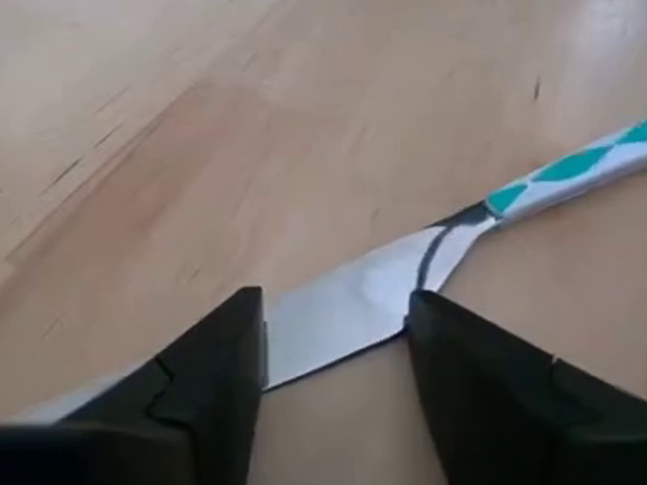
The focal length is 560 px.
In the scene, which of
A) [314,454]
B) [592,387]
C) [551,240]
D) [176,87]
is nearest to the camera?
[592,387]

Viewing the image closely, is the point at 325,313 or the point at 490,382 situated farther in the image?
the point at 325,313

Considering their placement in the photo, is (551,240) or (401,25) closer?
(551,240)

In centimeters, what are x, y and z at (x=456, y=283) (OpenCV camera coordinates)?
(2.5, 0.8, 11.0)

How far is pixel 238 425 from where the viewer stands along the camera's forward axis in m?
0.081

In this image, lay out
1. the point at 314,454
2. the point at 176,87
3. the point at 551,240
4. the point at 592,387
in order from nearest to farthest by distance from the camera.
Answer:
the point at 592,387 → the point at 314,454 → the point at 551,240 → the point at 176,87

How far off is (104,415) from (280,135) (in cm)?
8.5

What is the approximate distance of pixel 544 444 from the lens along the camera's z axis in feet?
0.205

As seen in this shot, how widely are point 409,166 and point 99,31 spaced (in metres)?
0.098

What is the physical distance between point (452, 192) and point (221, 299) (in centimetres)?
5.5

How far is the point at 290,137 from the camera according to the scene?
13.1 centimetres

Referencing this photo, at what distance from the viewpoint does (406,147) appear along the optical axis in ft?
0.429

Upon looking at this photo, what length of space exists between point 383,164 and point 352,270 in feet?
0.098

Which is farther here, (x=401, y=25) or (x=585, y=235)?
(x=401, y=25)

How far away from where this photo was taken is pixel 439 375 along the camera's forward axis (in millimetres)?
91

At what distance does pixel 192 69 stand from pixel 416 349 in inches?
3.69

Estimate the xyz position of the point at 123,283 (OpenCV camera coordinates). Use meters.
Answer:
(-0.039, 0.008, 0.106)

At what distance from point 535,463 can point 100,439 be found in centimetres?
4.9

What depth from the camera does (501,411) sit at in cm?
7.2

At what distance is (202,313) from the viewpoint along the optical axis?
104mm

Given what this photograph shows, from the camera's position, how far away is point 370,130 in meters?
0.134

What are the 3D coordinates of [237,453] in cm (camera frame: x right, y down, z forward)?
(-1.3, 3.1, 8.2)

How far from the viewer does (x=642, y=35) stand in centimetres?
15.8
